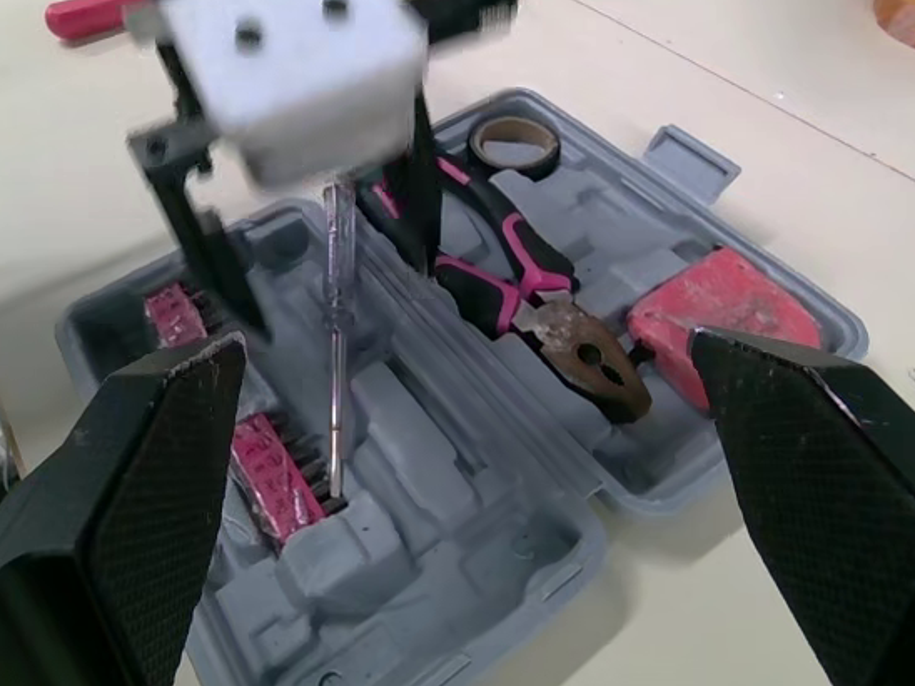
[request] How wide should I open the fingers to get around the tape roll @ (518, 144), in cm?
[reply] 4.3
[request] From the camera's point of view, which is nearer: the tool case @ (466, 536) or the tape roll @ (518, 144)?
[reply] tool case
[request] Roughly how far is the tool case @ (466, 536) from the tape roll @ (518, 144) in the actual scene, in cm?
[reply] 19.4
